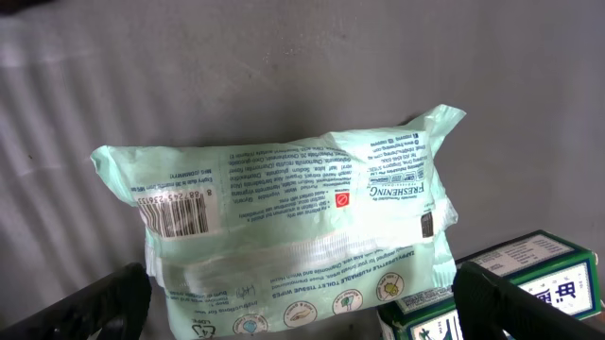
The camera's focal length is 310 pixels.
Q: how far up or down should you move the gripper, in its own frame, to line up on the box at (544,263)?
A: 2.5 centimetres down.
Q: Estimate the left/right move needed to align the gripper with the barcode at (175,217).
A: 3.9 centimetres left.
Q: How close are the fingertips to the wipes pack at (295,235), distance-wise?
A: 1.5 centimetres.
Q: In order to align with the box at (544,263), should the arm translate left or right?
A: Right.
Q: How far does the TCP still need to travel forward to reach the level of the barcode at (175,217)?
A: 0.8 centimetres.
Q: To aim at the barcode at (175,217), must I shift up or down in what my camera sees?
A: Up.
